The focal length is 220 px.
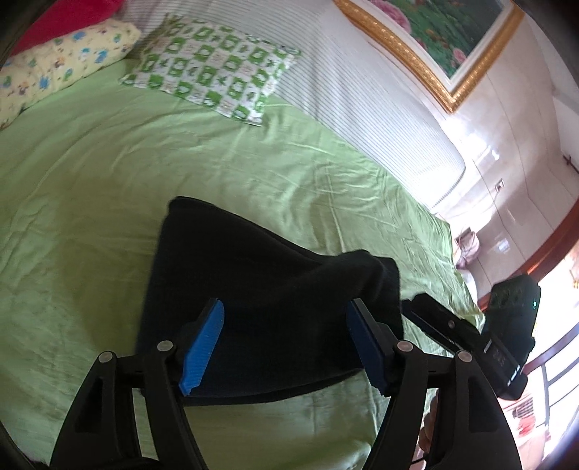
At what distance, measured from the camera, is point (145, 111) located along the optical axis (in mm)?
290

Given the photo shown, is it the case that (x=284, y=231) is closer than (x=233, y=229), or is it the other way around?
(x=233, y=229)

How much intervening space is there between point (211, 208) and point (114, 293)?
11.4 cm

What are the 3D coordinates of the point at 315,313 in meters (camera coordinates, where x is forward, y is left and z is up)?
(0.163, -0.023, -0.052)

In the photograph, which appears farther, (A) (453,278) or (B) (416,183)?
(B) (416,183)

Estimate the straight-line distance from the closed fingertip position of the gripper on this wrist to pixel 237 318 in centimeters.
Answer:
3.7

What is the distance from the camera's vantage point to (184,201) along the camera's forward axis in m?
0.174

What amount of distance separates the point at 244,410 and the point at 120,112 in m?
0.454

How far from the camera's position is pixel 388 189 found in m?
0.624

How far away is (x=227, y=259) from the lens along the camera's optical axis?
164 mm

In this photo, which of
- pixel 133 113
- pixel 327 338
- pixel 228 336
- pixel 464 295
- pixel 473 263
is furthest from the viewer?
pixel 473 263

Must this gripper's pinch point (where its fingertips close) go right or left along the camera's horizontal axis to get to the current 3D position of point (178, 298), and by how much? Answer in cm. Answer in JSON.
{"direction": "left", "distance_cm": 7.0}

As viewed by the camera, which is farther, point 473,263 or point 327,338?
point 473,263

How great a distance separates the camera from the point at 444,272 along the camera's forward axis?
535mm

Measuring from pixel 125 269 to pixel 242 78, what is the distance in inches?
16.91

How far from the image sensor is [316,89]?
1.564 feet

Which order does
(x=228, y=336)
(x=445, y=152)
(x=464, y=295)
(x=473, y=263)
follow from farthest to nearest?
(x=473, y=263), (x=445, y=152), (x=464, y=295), (x=228, y=336)

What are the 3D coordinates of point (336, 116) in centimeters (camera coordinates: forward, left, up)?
(53.8, -14.4, 35.4)

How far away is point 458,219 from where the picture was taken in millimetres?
1189

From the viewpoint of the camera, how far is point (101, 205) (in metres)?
0.177

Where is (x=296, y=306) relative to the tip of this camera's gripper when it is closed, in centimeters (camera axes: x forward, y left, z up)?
(3.1, -0.9, -1.1)

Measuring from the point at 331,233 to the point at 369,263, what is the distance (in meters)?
0.175

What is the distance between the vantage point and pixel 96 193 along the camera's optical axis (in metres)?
0.179

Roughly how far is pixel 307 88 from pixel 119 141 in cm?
46.1

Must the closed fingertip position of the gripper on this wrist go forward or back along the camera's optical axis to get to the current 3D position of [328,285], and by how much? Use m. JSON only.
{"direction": "forward", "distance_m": 0.046}

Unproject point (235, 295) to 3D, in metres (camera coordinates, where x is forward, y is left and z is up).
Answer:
(0.152, 0.035, -0.036)

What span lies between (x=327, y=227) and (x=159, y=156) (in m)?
0.290
